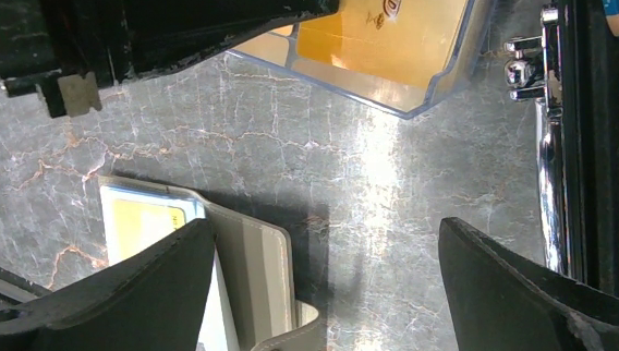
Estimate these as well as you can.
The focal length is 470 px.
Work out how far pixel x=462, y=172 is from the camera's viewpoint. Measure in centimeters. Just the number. 19.6
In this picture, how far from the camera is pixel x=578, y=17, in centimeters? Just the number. 12.8
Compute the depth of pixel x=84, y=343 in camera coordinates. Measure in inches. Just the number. 2.9
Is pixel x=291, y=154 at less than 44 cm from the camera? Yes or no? yes
